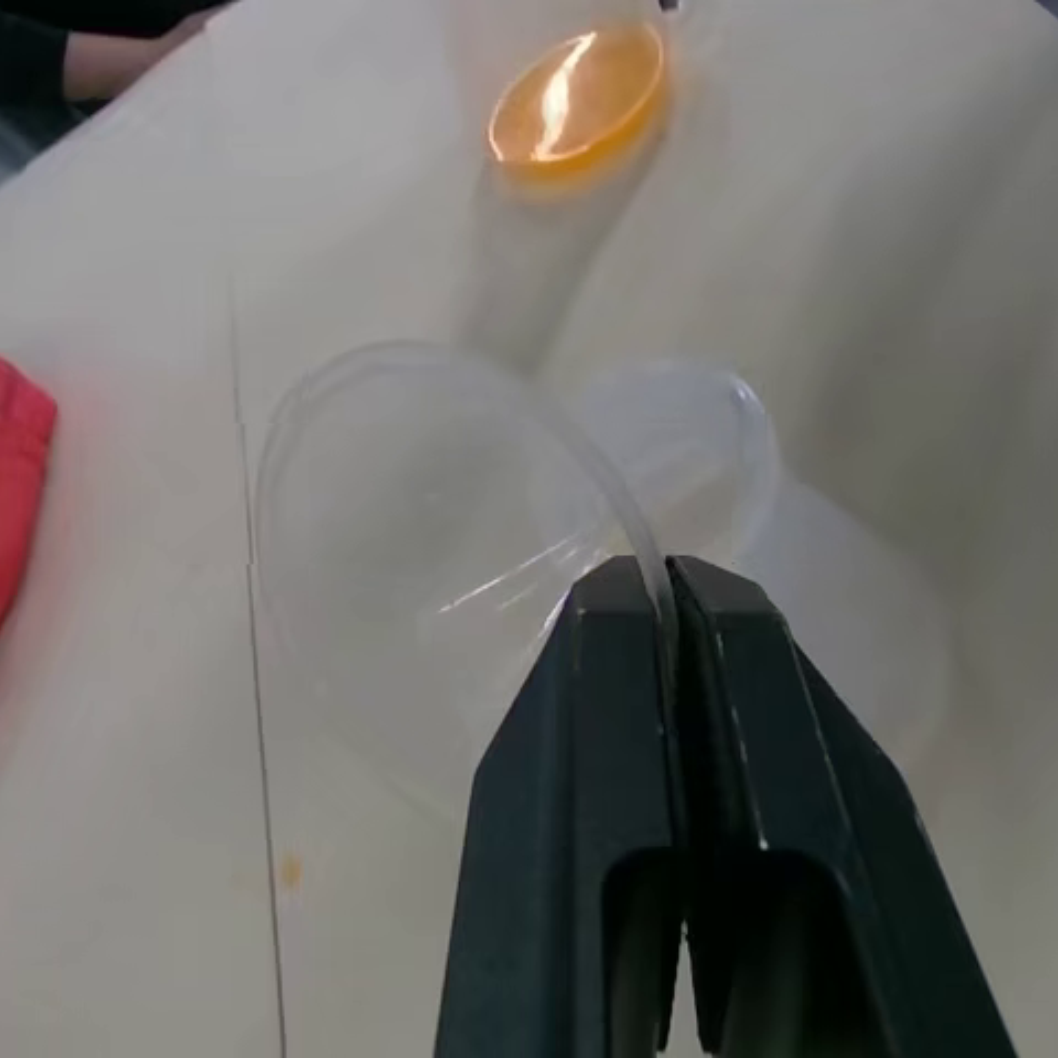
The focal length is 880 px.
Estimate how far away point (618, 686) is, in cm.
6.8
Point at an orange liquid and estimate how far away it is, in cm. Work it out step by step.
Position in the image: (574, 100)
Edge pixels: (500, 164), (665, 46)
Size in the image = sqrt((665 - 500)^2 + (164 - 46)^2) = 203 px
Real size ≈ 9.8 cm
Distance = focal length * real size / size in the image = 880 * 9.8 / 203 = 42.5 cm
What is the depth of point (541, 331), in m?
0.393
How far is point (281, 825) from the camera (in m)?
0.327
